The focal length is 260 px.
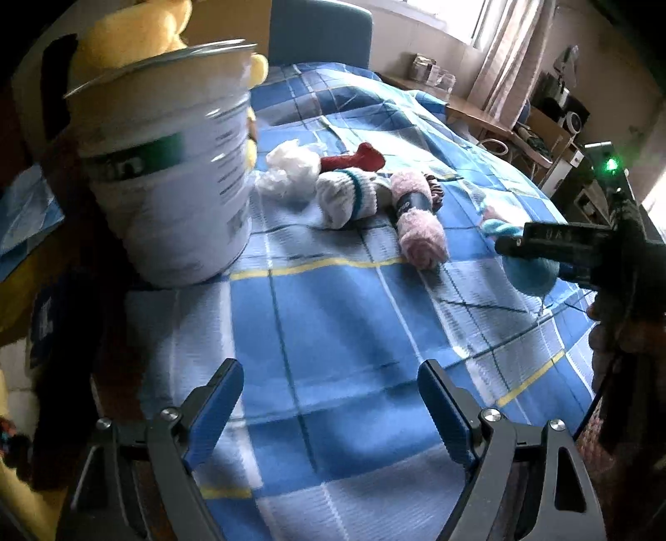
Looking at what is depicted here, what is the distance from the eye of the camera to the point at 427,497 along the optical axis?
117 mm

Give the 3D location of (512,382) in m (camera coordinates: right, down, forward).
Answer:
(0.162, 0.082, 0.174)

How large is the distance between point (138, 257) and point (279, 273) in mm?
113

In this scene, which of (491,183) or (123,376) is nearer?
(123,376)

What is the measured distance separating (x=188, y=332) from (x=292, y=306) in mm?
80

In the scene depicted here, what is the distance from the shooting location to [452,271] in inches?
9.48

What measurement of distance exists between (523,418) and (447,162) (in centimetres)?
41.7

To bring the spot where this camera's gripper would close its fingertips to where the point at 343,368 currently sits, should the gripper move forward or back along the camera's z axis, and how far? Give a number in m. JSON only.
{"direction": "forward", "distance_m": 0.037}

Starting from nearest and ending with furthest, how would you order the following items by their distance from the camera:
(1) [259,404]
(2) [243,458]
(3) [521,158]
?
(2) [243,458] → (1) [259,404] → (3) [521,158]

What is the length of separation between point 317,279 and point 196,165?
0.411 ft

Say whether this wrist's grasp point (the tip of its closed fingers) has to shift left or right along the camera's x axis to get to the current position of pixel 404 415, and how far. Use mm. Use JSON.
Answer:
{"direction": "right", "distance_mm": 50}

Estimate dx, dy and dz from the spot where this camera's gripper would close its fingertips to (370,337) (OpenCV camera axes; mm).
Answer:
(30, 0, 54)

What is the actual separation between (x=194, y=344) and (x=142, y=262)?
0.240 ft

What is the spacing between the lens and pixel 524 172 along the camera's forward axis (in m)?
1.32

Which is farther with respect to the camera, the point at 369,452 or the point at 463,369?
the point at 463,369

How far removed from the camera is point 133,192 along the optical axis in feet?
0.33

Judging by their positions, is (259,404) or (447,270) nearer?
(259,404)

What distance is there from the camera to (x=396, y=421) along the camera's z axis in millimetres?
148

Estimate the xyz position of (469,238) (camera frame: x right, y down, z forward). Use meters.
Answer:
(0.173, -0.065, 0.280)

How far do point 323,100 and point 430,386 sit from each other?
0.55 metres

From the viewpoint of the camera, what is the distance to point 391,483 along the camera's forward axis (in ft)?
0.40

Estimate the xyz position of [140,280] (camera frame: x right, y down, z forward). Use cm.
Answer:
(-15.9, -0.8, 17.2)

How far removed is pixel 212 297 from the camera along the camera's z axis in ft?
0.59

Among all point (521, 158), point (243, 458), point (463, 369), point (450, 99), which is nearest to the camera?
point (243, 458)

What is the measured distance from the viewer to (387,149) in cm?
36.3

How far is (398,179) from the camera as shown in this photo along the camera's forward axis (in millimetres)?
252

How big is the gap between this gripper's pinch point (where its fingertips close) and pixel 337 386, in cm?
4.1
